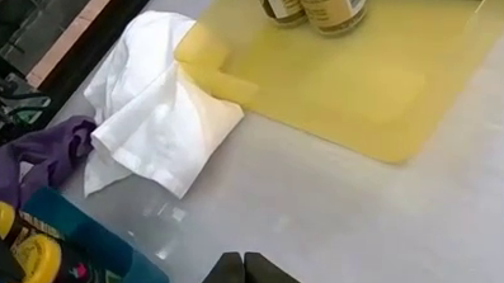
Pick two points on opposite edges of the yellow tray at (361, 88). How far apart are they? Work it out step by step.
Actual span: about 25.3 cm
Edges: (184, 65), (476, 65)
Apparent span = 476 - 184 = 292 px
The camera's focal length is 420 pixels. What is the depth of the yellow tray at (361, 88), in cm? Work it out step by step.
Distance = focal length * actual span / apparent span = 420 * 25.3 / 292 = 36.4 cm
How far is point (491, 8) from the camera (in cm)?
29.1
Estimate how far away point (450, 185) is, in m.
0.299
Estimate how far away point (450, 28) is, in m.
0.358
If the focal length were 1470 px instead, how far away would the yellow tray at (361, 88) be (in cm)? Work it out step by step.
Distance = focal length * actual span / apparent span = 1470 * 25.3 / 292 = 127.4 cm
